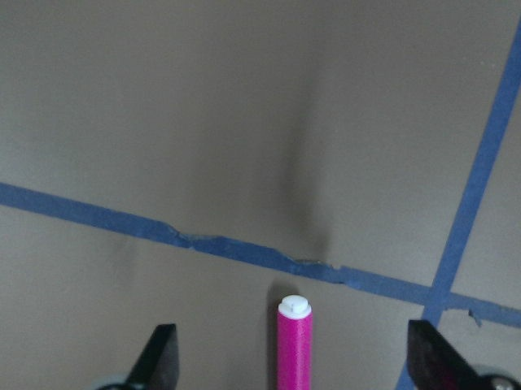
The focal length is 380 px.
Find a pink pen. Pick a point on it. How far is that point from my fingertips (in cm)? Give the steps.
Where the fingertips would meet: at (290, 333), depth ≈ 16.0 cm
Pink pen: at (294, 316), depth ≈ 16.9 cm
Ahead = object depth - fingertip depth = 16.9 - 16.0 = 0.9 cm
Right of the fingertips ≈ 0.2 cm
Down from the fingertips ≈ -0.4 cm
Total distance = √(ahead² + right² + down²) = √(0.9² + 0.2² + (-0.4)²) = 1.0 cm
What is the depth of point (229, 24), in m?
0.160
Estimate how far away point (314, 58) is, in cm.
16.4
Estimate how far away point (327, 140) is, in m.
0.170
